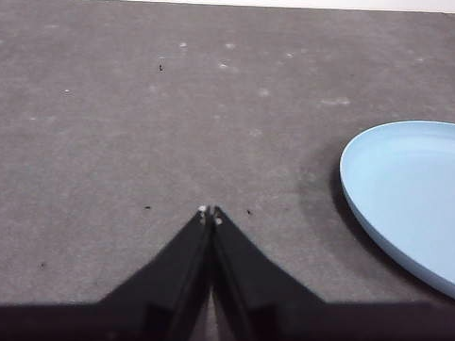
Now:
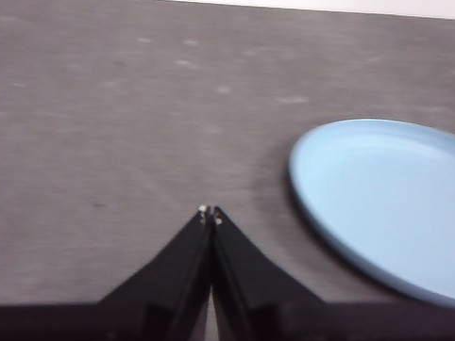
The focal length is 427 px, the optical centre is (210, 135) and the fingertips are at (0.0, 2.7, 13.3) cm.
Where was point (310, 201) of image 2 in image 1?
[356, 204]
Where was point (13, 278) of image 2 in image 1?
[70, 277]
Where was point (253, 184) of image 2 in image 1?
[299, 187]
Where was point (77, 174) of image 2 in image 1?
[126, 177]
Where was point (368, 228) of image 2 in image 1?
[421, 234]
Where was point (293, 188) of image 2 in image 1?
[341, 192]
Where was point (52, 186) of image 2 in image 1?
[103, 189]
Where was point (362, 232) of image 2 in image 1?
[414, 237]
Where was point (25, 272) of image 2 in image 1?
[82, 272]
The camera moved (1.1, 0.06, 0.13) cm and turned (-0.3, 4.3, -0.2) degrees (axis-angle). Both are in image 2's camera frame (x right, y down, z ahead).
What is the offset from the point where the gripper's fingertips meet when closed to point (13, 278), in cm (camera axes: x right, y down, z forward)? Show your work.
Match in image 1: (70, 277)
Lens distortion: small
Without the rotation = (70, 277) rotated by (0.3, -4.3, 0.2) degrees = (33, 278)
Parallax in x = 33 - 13 = 20 px
Pixels from centre = 33 - 210 = -177 px
Depth = (focal length * move right - pixels from centre * move ahead) / parallax = (427 * 1.1 - (-177) * 0.13) / 20 = (469.7 - (-23.01)) / 20 = 492.71 / 20 = 24.6 cm
Right of the camera ~ -11.2 cm
Down from the camera ~ 8.2 cm
Offset = (right, down, depth) - fingertips = (-11.2, 8.2, 24.6) - (0.0, 2.7, 13.3) = (-11.2, 5.5, 11.3) cm
Between the fingers? no
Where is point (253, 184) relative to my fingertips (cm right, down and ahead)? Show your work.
Match in image 1: (299, 187)
Lens distortion: small
Without the rotation = (299, 187) rotated by (0.3, -4.3, 0.2) degrees = (266, 184)
Parallax in x = 266 - 253 = 13 px
Pixels from centre = 266 - 210 = 56 px
Depth = (focal length * move right - pixels from centre * move ahead) / parallax = (427 * 1.1 - 56 * 0.13) / 13 = (469.7 - 7.28) / 13 = 462.42 / 13 = 35.6 cm
Right of the camera = (x - centre x) * depth / focal length = (253 - 210) * 35.6 / 427 = 3.6 cm
Down from the camera = (y - centre y) * depth / focal length = (184 - 135) * 35.6 / 427 = 4.1 cm
Offset = (right, down, depth) - fingertips = (3.6, 4.1, 35.6) - (0.0, 2.7, 13.3) = (3.6, 1.4, 22.3) cm
Between the fingers? no
